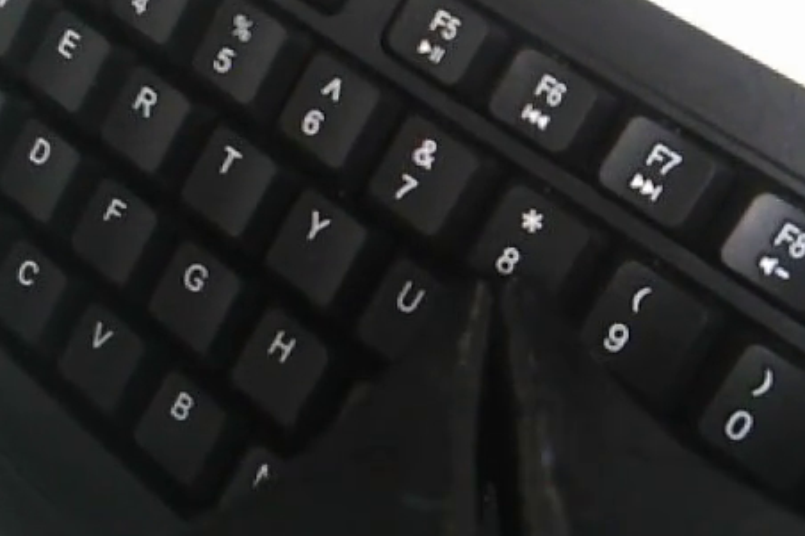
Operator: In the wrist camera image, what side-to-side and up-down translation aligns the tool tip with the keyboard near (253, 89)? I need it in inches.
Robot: That's 1.5 in to the left and 1.3 in up.
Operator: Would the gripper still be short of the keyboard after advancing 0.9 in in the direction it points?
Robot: Yep
